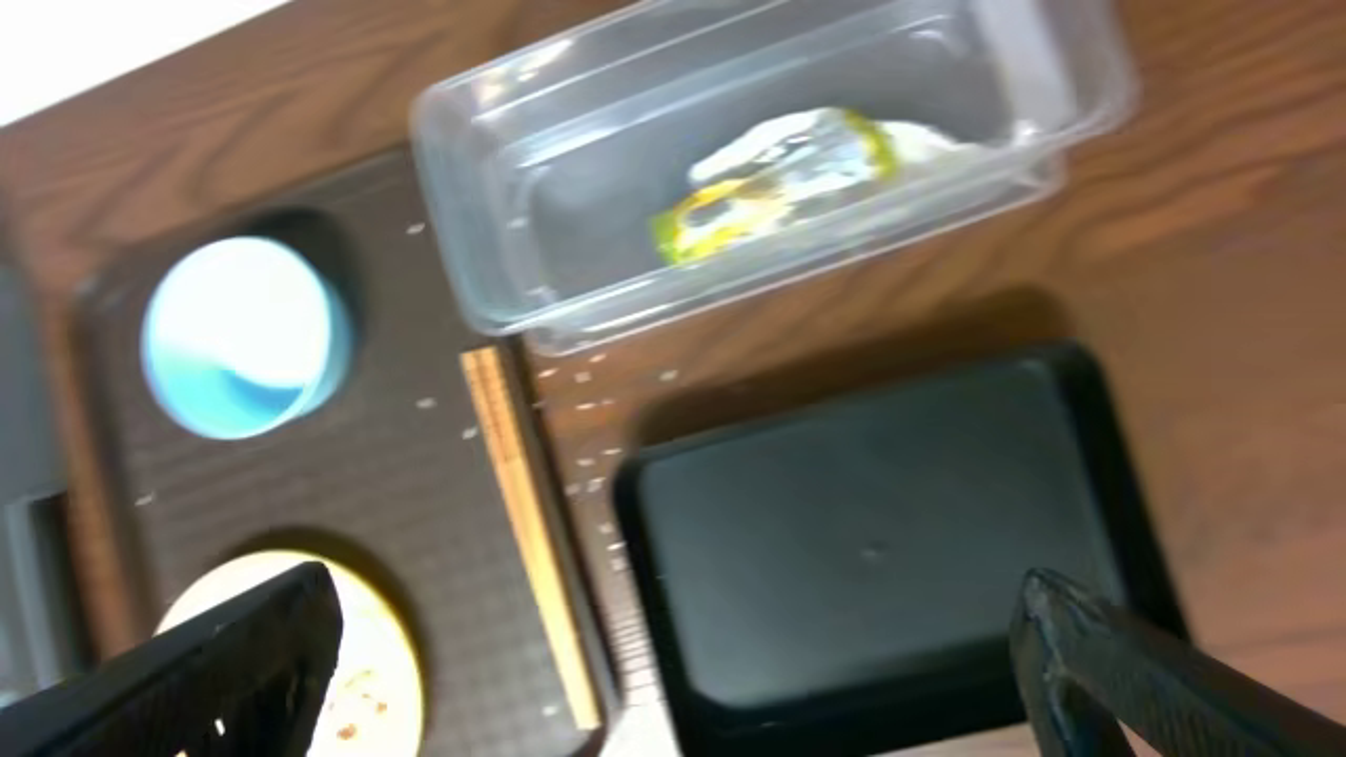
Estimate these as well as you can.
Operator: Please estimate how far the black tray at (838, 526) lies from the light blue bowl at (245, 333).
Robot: About 15.6 inches.
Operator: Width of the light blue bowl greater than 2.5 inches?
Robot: Yep.
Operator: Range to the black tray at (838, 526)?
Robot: About 15.5 inches.
